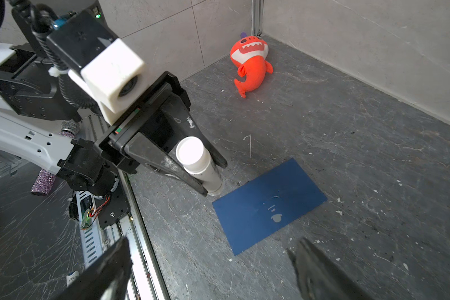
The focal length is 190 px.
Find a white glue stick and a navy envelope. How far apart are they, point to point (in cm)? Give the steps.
White glue stick: pixel (194, 157), depth ~ 15.1 cm
Navy envelope: pixel (275, 199), depth ~ 41.1 cm
Difference across the image ~ 18.5 cm
Depth difference = 41.1 - 15.1 = 26.0 cm
Straight-line distance = sqrt(difference across the image**2 + depth difference**2) = sqrt(18.5**2 + 26.0**2) = 31.9 cm
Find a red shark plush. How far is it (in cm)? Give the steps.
Location: (250, 49)
Opposite edges: (245, 37), (256, 88)
Apparent size = sqrt((256 - 245)**2 + (88 - 37)**2) = 52 px
Real size ~ 17.2 cm
Distance from the camera = focal length * real size / apparent size = 190 * 17.2 / 52 = 62.8 cm
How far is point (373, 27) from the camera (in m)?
0.51
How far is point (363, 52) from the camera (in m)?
0.55
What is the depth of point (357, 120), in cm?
49.3
